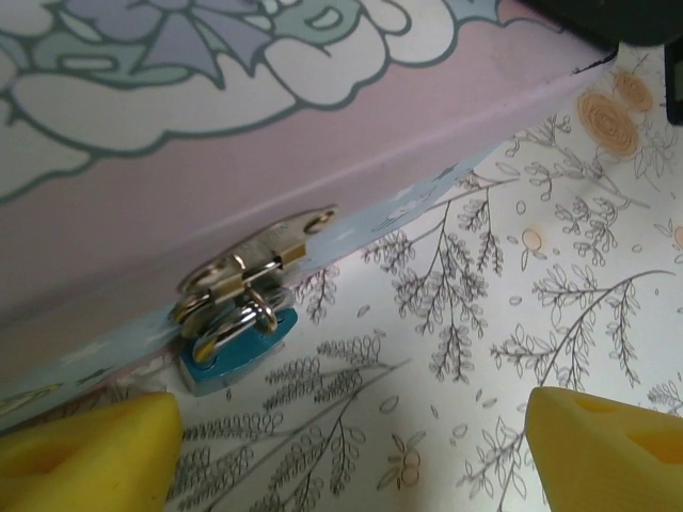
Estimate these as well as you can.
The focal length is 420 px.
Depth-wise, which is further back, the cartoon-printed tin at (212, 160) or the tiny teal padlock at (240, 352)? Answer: the tiny teal padlock
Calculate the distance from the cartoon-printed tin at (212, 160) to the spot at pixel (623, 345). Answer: roughly 16.8cm
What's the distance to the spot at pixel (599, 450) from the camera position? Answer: roughly 6.9cm
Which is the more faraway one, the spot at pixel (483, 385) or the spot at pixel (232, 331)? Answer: the spot at pixel (483, 385)
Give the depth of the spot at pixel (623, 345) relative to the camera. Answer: roughly 15.6cm
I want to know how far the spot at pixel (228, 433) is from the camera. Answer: roughly 10.0cm
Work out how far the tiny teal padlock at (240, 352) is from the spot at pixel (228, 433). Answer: roughly 2.3cm
